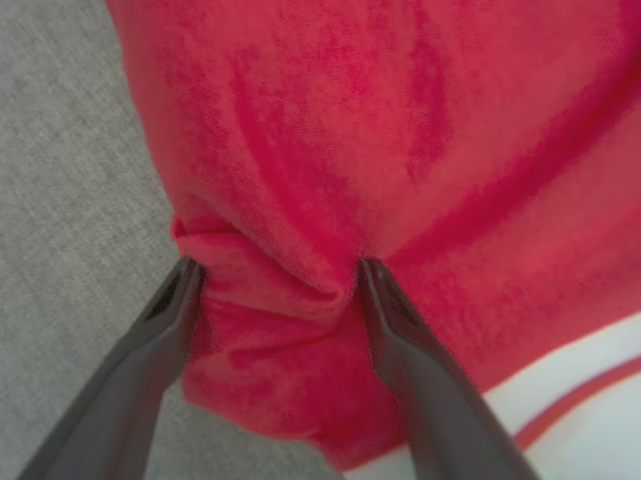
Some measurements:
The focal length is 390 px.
<question>Where along the depth axis is the spot at pixel 236,71, counting from the camera?
[A] 28 cm
[B] 13 cm
[C] 9 cm
[D] 19 cm</question>
<answer>C</answer>
<question>How far into the scene is the spot at pixel 28,344, counting from the camera?
[A] 10 cm
[B] 6 cm</question>
<answer>A</answer>
<question>What is the distance between the camera and the spot at pixel 606,173?
[A] 15 cm
[B] 10 cm</question>
<answer>B</answer>
<question>Where along the depth axis is the spot at pixel 288,244, counting from the camera?
[A] 19 cm
[B] 9 cm</question>
<answer>B</answer>
<question>For the log: distance between the spot at pixel 28,344 and the spot at pixel 384,9?
[A] 18 cm
[B] 13 cm
[C] 9 cm</question>
<answer>B</answer>
<question>How far does the camera sit from the spot at pixel 384,9?
[A] 10 cm
[B] 6 cm</question>
<answer>A</answer>
<question>What's the depth of the spot at pixel 72,294 in this frame?
[A] 10 cm
[B] 6 cm
[C] 17 cm
[D] 3 cm</question>
<answer>A</answer>
